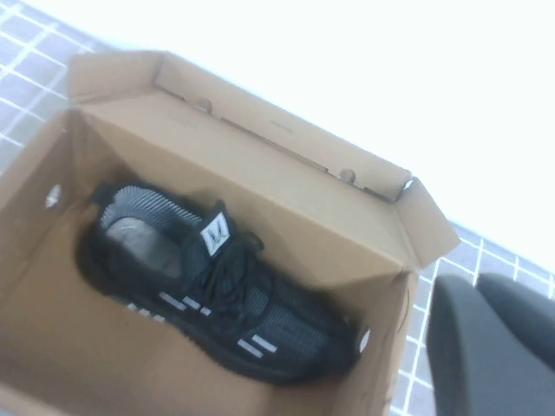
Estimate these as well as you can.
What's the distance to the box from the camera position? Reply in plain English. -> It's roughly 468 millimetres from the lens.
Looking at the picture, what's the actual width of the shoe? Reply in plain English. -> Maybe 105 millimetres.
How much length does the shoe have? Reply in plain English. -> close to 261 millimetres
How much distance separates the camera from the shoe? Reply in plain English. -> It's 417 millimetres away.
